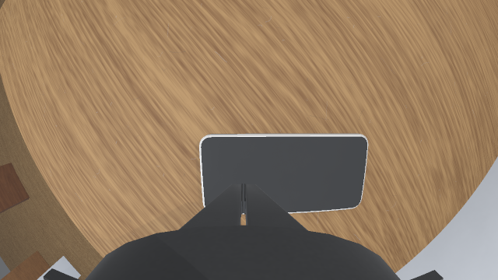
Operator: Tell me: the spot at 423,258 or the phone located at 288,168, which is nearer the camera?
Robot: the phone located at 288,168
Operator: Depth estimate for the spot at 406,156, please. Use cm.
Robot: 20.0 cm
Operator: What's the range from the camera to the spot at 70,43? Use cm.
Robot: 18.4 cm
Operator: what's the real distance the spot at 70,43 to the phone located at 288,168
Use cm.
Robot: 28.2 cm
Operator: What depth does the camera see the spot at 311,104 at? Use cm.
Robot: 19.4 cm
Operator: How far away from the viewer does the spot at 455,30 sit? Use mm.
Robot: 174 mm
